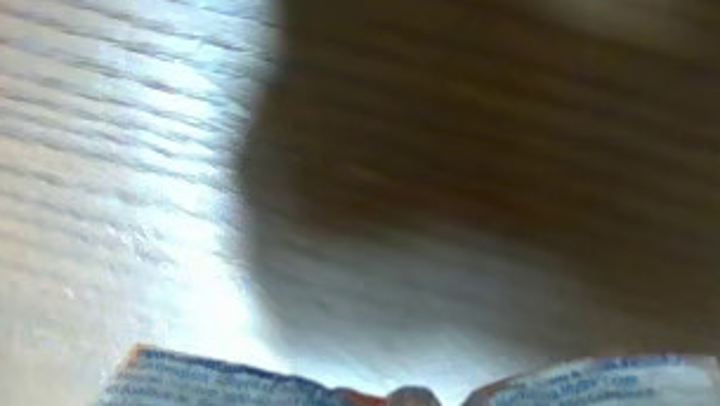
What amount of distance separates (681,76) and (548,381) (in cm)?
3.4

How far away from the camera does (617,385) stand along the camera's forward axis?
0.074 m

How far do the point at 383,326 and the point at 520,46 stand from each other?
4.8 cm

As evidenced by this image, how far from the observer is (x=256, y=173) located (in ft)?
0.313

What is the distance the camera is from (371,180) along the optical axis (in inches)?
3.66

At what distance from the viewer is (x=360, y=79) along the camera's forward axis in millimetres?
84

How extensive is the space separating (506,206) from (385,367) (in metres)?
0.037

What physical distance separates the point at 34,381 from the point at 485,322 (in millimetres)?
82

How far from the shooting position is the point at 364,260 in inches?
4.02

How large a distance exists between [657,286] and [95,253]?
0.077 m

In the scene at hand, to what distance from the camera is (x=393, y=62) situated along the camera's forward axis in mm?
82

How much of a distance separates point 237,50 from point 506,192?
0.113 feet

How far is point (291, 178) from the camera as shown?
95 millimetres

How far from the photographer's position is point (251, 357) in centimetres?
12.0

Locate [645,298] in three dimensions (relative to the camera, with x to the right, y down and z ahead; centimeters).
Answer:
(3.7, 1.2, 9.7)

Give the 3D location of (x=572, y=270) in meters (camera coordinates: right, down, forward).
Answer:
(0.027, 0.009, 0.096)

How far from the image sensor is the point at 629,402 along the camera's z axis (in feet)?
0.237

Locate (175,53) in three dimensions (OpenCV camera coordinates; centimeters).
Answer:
(-2.0, -1.6, 8.6)
